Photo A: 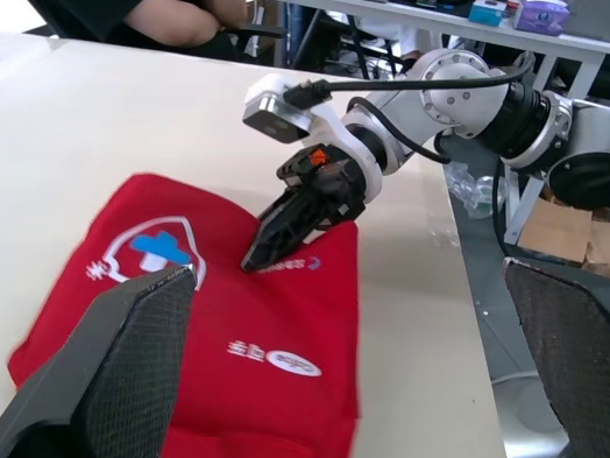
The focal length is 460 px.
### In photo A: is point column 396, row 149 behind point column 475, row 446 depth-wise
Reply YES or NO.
YES.

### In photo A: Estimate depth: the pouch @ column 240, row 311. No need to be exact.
0.29 meters.

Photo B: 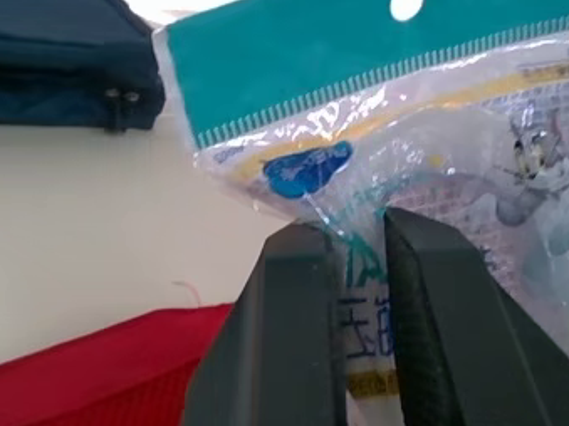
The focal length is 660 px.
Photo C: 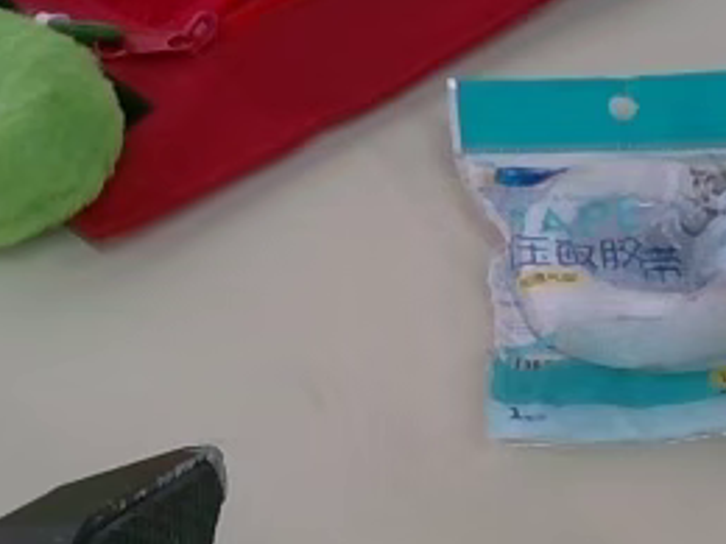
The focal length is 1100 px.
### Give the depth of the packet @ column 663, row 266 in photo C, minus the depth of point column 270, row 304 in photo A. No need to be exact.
-0.09 meters.

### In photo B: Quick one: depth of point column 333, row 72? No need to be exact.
0.11 meters.

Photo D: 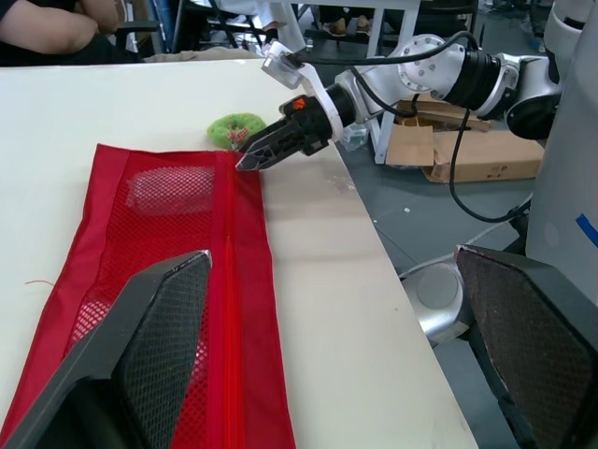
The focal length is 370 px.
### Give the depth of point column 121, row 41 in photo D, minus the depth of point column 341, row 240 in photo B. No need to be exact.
0.91 meters.

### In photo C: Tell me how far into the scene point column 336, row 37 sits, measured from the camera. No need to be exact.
0.27 meters.

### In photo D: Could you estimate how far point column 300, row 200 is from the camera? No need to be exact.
0.38 meters.

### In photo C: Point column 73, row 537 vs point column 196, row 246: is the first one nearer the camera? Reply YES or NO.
YES.

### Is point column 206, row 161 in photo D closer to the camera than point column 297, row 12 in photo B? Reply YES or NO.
NO.

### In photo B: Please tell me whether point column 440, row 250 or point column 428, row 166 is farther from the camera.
Point column 428, row 166.

